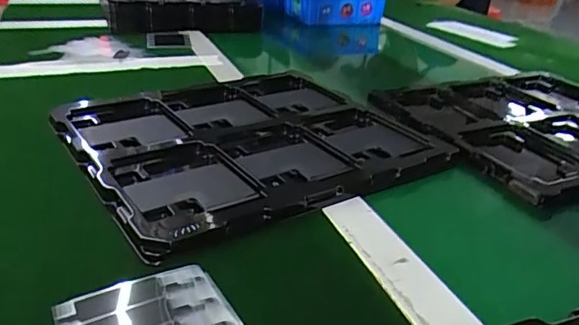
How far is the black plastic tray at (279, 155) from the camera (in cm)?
52.7
